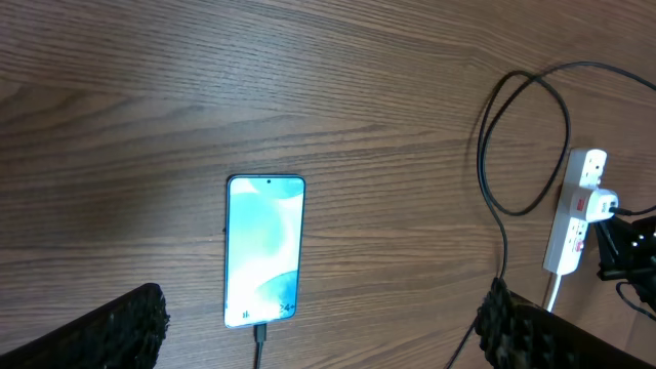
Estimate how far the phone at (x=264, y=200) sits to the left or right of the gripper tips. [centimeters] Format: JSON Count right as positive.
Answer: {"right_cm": -6.1}
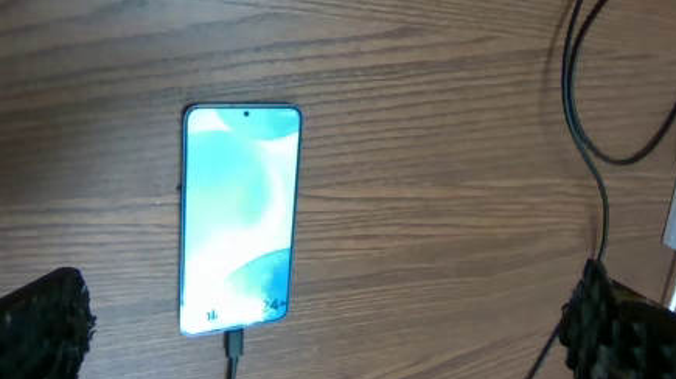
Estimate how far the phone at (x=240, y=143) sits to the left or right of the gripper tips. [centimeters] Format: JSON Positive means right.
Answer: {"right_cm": -6.1}
